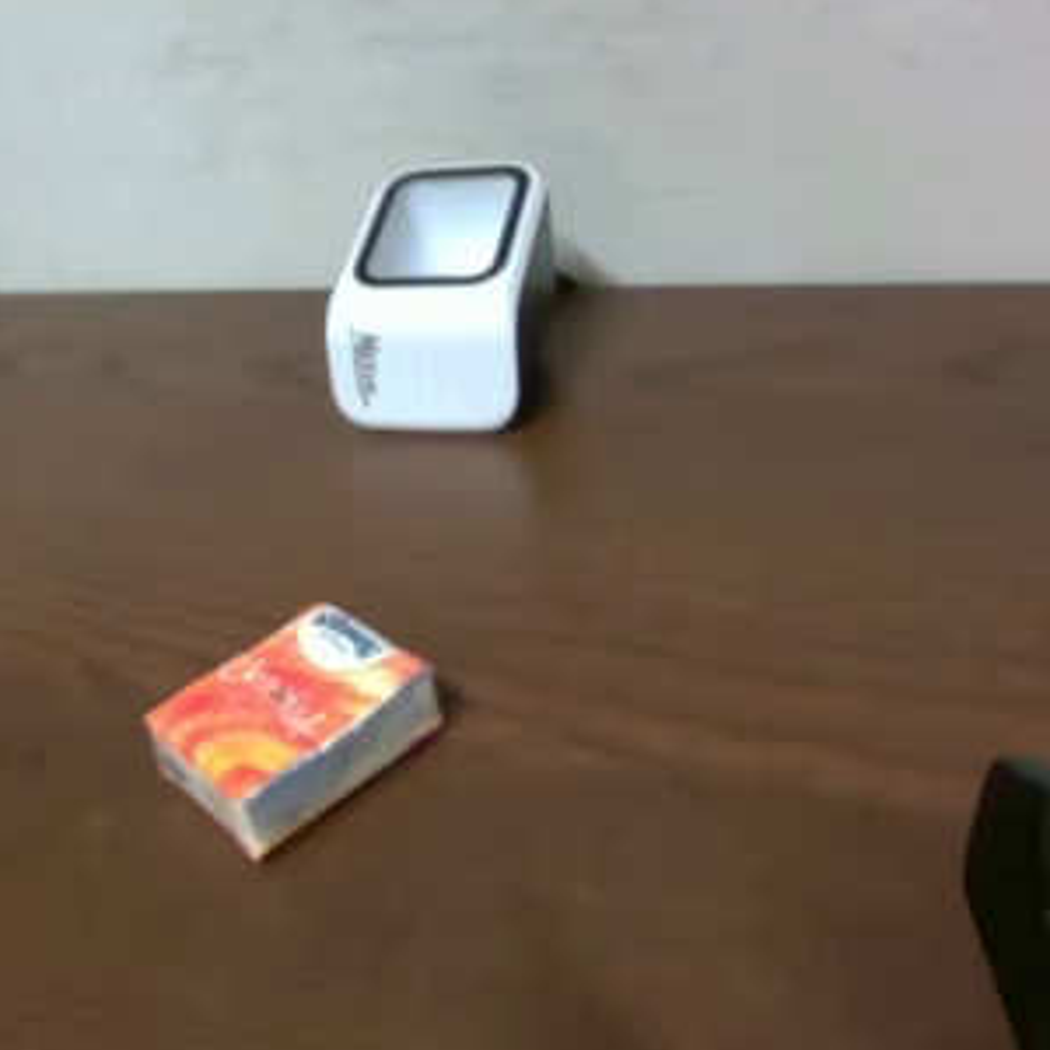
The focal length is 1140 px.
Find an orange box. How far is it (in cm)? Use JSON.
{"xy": [292, 722], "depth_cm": 32.6}
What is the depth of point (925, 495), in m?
0.412
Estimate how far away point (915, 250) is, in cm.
55.6
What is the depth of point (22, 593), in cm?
46.0
